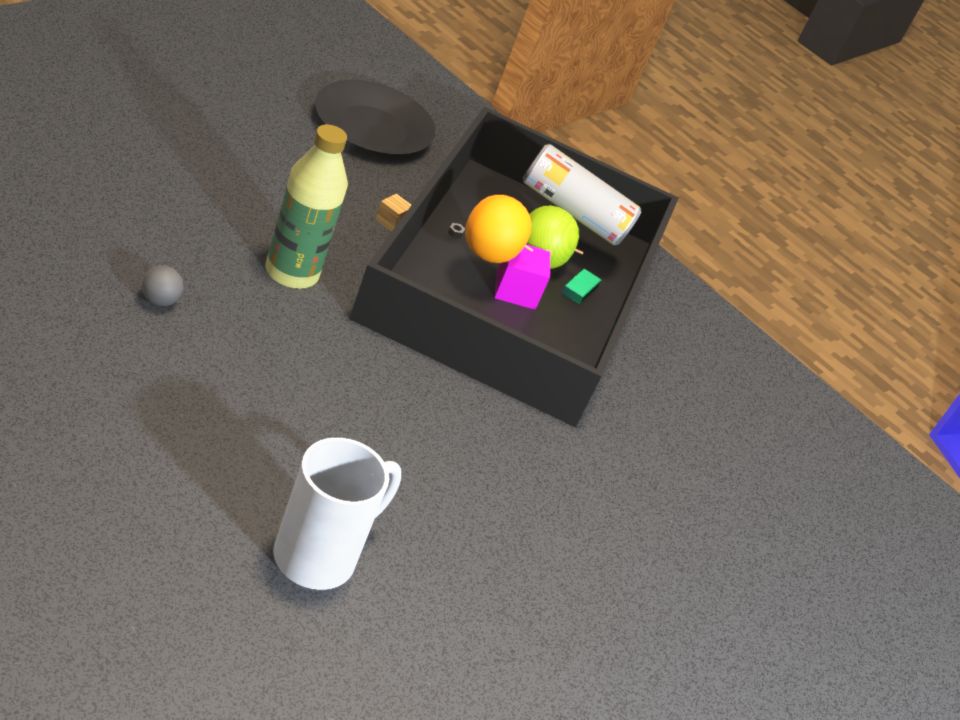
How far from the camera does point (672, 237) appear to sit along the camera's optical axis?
10.502ft

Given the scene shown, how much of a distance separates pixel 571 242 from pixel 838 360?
5.293ft

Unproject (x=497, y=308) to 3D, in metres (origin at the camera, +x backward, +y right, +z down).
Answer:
(-1.548, 0.019, -0.057)

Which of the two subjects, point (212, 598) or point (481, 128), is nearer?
point (212, 598)

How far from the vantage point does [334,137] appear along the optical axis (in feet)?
4.52

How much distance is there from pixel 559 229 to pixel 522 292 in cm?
8.8

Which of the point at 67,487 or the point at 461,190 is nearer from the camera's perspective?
the point at 67,487

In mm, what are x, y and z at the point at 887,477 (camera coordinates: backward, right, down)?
(-1550, 448, 129)

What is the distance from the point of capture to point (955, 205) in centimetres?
374.0

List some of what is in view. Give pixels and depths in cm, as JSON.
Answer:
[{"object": "cube", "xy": [523, 277], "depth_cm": 153.9}]

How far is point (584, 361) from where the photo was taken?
152.8cm

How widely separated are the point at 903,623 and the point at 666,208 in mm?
574

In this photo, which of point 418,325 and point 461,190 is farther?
point 461,190

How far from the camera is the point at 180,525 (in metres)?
1.20

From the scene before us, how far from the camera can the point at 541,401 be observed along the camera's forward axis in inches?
56.86

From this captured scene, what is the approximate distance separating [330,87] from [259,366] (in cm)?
50.4

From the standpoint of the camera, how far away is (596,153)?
3.37 meters

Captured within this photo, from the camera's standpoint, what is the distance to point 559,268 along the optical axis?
1.64 meters
